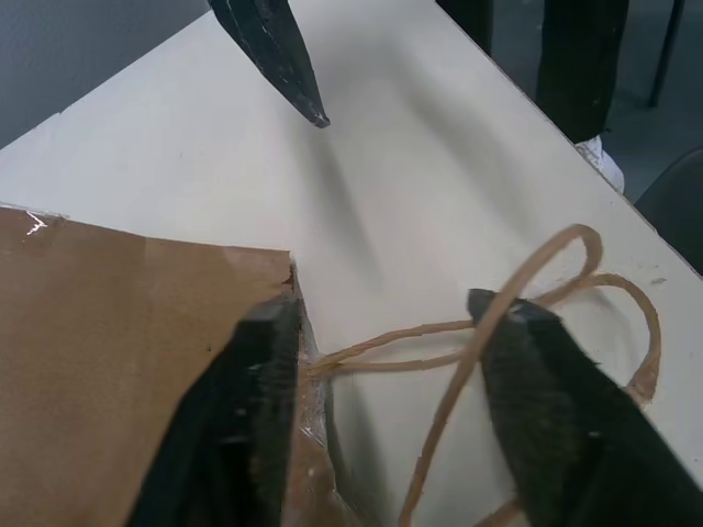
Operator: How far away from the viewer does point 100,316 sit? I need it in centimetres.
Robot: 14.7 cm.
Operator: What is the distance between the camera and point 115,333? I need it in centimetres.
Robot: 14.5 cm.
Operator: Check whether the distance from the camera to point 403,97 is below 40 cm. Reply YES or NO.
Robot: YES.
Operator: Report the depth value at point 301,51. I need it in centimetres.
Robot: 12.2 cm.
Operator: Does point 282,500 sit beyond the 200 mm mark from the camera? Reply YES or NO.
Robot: NO.
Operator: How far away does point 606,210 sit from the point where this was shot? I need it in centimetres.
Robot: 15.4 cm.
